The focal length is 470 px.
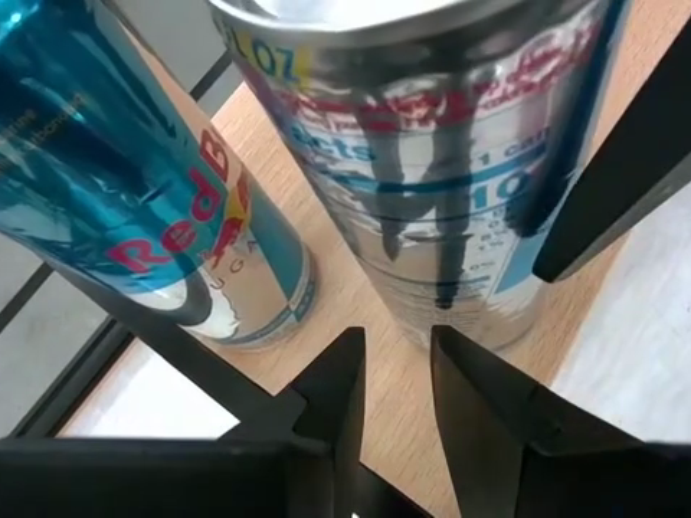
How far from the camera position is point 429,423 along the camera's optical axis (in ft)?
0.491

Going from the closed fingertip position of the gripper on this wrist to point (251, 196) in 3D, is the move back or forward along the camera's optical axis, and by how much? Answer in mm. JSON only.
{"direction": "forward", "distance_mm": 23}

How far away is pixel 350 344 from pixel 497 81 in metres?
0.056

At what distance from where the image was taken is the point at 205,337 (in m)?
0.158

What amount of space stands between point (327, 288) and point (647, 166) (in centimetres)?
12.5

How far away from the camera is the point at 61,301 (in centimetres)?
151.9

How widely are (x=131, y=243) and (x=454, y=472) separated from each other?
8.2 centimetres

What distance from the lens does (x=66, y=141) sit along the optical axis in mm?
80

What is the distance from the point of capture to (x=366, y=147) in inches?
2.56

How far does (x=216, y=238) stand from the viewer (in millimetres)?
120

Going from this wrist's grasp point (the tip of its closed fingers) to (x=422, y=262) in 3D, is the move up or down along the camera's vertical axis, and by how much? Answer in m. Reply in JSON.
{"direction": "up", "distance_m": 0.019}

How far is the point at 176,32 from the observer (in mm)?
1995

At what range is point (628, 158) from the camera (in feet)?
0.236

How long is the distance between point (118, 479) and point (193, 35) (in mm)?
2223

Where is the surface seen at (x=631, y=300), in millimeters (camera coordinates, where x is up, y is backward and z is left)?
(-26, -287, -179)

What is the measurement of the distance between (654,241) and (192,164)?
0.995ft

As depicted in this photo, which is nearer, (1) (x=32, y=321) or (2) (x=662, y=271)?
(2) (x=662, y=271)

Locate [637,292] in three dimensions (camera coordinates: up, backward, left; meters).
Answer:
(-0.021, -0.287, -0.183)

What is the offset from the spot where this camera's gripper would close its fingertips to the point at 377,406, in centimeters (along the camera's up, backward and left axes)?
(-2.9, -4.6, 0.1)

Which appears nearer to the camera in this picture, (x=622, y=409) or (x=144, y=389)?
(x=622, y=409)

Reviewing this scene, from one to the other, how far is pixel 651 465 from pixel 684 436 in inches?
11.03

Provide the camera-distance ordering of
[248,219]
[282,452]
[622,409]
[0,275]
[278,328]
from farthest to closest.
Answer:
1. [0,275]
2. [622,409]
3. [278,328]
4. [248,219]
5. [282,452]

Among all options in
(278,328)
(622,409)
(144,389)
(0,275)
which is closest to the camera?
(278,328)

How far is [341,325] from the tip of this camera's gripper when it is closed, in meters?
0.064

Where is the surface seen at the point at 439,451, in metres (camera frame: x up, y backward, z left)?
(-0.060, -0.145, -0.030)

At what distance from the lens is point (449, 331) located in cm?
10.1

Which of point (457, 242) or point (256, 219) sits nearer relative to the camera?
point (457, 242)
